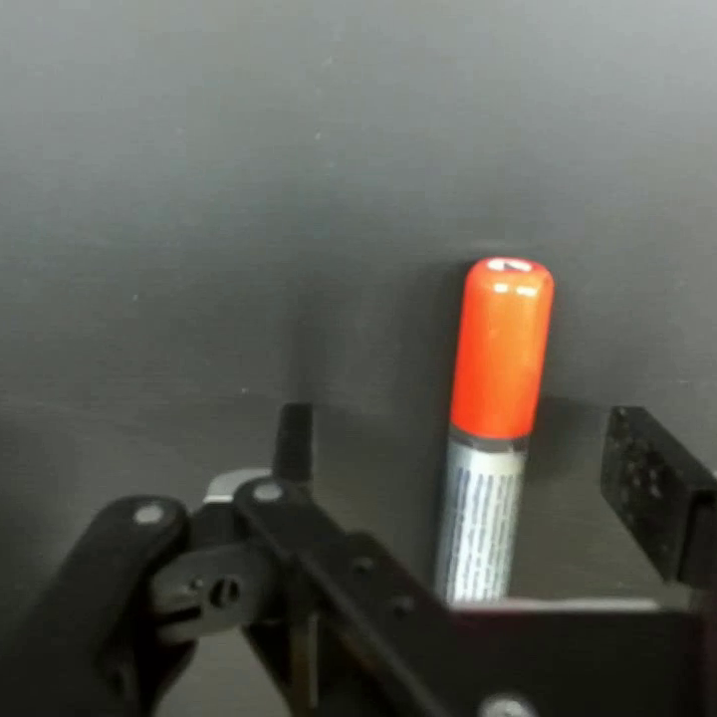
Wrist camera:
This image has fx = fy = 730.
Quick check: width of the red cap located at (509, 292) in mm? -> 18mm
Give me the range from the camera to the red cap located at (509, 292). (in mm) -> 149mm
